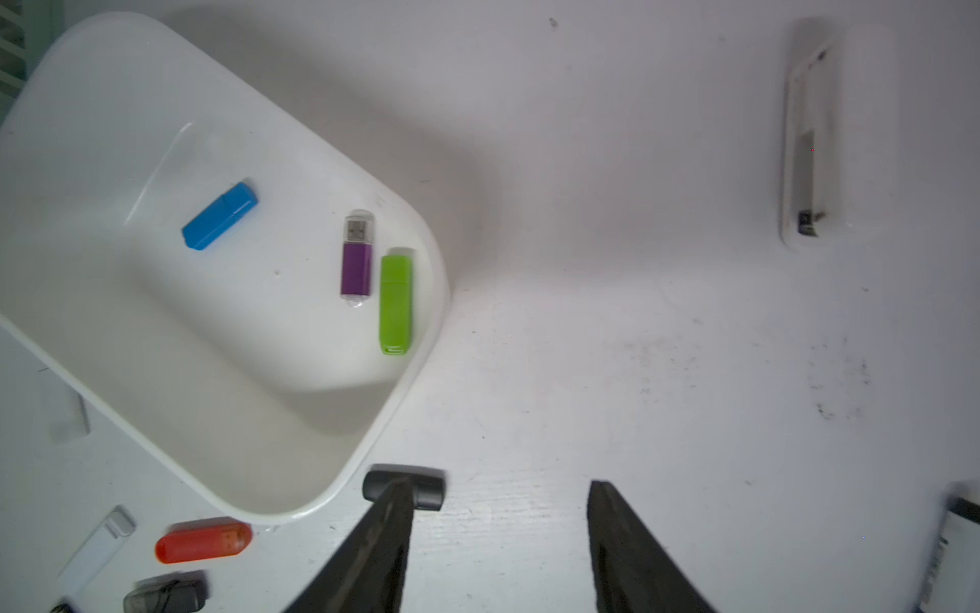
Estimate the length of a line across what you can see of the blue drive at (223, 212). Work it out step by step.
Actual size ≈ 5.5 cm
Edges: (186, 244), (251, 189)
Apparent size = √((251 − 186)² + (244 − 189)²) = 85 px
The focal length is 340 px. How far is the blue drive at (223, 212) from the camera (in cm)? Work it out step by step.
Distance = focal length × actual size / apparent size = 340 × 5.5 / 85 = 22.0 cm
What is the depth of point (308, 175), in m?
0.23
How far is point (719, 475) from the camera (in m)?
0.21
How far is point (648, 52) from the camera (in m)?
0.22
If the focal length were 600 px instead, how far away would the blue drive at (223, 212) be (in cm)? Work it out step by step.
Distance = focal length × actual size / apparent size = 600 × 5.5 / 85 = 38.8 cm
